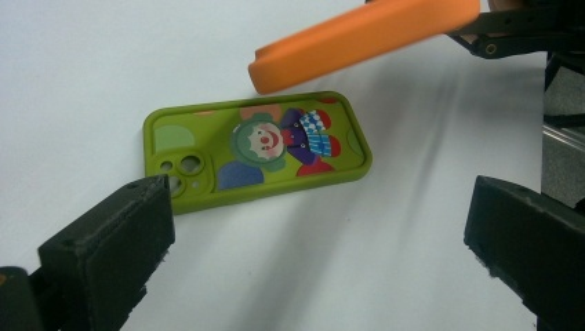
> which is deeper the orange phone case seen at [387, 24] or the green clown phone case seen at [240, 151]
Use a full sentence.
Depth comparison of the orange phone case seen at [387, 24] and the green clown phone case seen at [240, 151]: the farther is the green clown phone case.
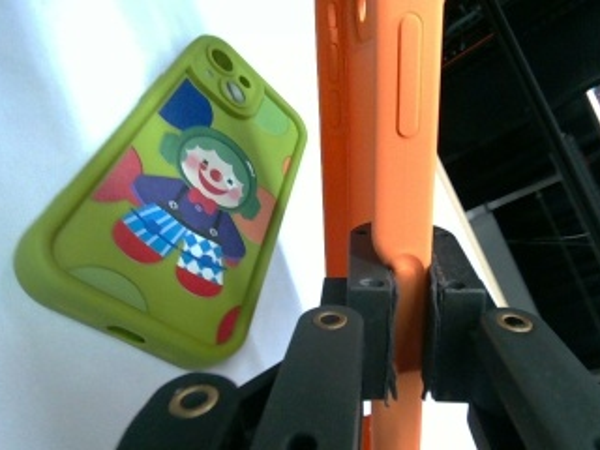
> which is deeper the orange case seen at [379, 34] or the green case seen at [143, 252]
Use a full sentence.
Depth comparison of the orange case seen at [379, 34] and the green case seen at [143, 252]: the farther is the green case.
